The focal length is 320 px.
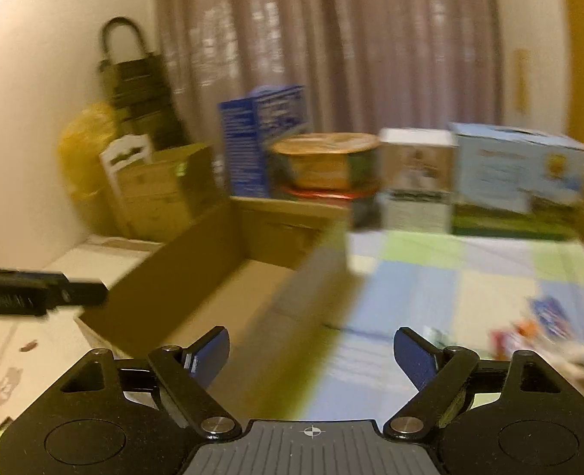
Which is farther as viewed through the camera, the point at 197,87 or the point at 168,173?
the point at 197,87

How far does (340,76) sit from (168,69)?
3.792ft

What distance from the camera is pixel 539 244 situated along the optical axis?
493 millimetres

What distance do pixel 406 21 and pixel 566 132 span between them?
98.9cm

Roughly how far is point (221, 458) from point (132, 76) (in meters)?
2.09

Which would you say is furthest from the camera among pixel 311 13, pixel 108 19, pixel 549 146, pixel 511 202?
pixel 108 19

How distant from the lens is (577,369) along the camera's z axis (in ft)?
0.75

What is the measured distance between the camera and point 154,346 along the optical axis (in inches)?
16.56

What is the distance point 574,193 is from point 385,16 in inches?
47.17

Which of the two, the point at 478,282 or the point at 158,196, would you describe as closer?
the point at 478,282

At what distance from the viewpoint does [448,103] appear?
48.59 inches

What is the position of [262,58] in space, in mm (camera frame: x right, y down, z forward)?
(-165, -942, 1507)

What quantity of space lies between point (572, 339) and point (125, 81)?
6.961 ft

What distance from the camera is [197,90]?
1.76 metres

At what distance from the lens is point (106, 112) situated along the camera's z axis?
137.3 cm

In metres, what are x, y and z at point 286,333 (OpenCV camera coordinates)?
(-0.006, 0.101, 0.330)

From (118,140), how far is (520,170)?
62.70 inches

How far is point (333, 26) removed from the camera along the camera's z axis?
126.5cm

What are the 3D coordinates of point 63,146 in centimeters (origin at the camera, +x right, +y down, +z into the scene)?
(-113.2, -45.9, 125.5)

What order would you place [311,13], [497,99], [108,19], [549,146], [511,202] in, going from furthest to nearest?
[108,19]
[311,13]
[497,99]
[511,202]
[549,146]

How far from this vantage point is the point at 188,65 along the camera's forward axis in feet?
5.59

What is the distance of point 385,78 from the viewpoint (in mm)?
1338
